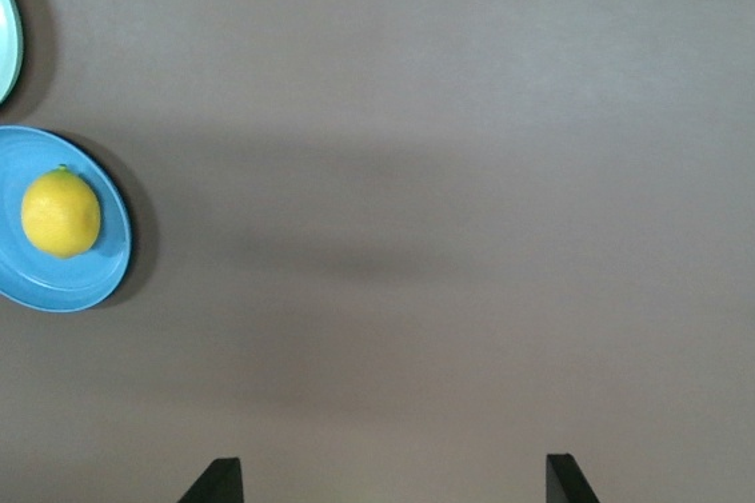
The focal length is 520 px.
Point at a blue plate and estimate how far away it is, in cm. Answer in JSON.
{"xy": [36, 279], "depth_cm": 57.3}
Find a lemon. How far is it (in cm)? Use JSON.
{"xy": [60, 208], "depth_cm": 49.2}
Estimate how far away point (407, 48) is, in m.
0.47
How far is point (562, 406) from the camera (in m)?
0.58
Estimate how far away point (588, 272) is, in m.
0.53
